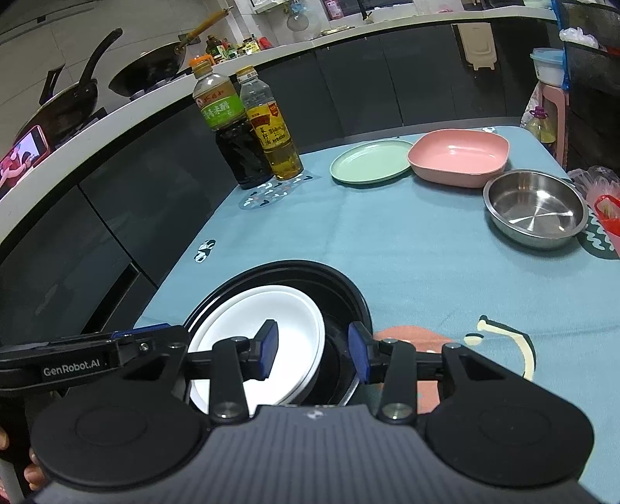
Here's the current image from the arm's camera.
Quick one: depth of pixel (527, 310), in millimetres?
That's 182 millimetres.
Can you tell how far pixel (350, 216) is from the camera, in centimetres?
It's 36 centimetres away.
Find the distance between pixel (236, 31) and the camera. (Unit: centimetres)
Roughly 142 centimetres.
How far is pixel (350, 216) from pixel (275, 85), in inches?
Somewhere around 35 inches.
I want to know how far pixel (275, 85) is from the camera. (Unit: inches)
Around 38 inches.
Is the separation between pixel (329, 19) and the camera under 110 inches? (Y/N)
Y
